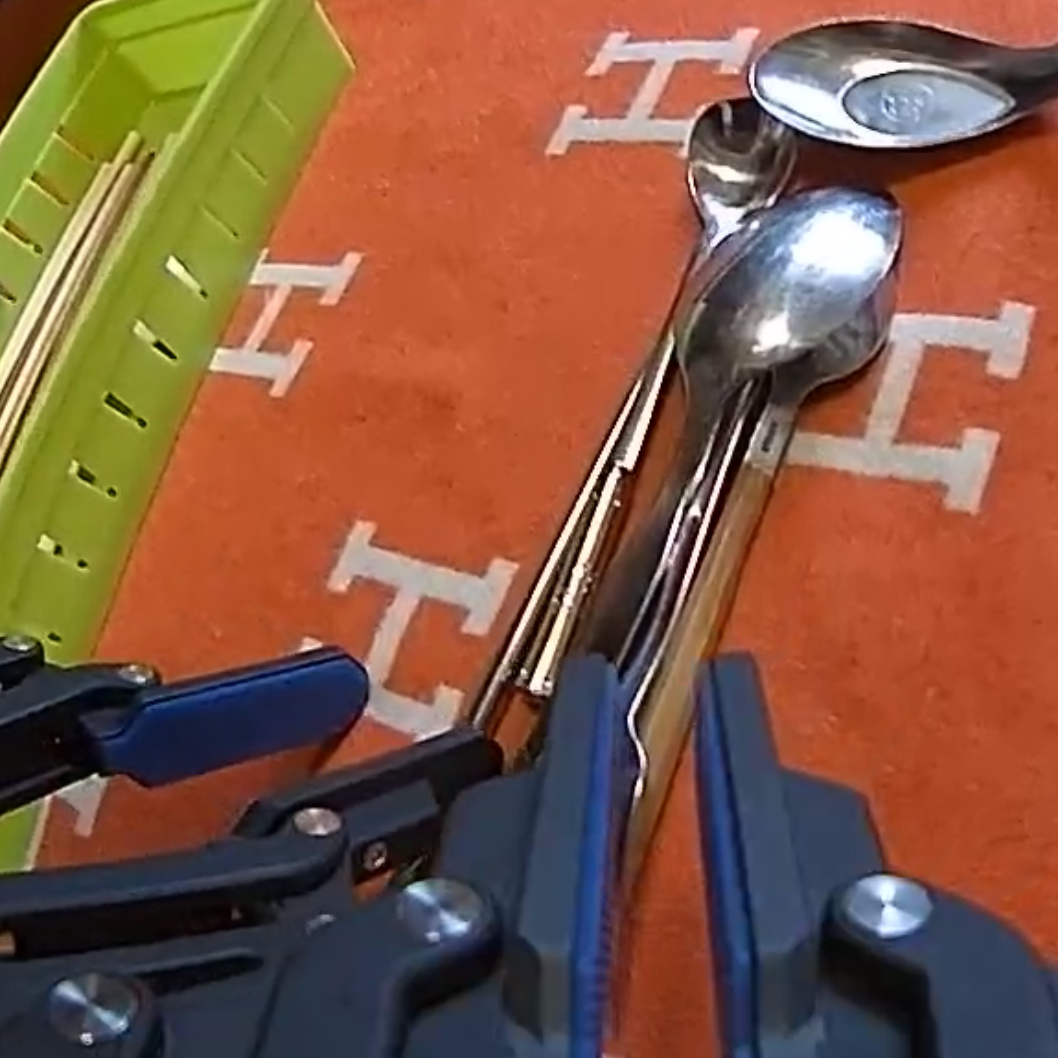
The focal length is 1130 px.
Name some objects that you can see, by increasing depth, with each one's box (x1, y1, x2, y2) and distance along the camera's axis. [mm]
- metal spoon: [620, 190, 902, 885]; 220 mm
- metal spoon: [469, 98, 797, 729]; 248 mm

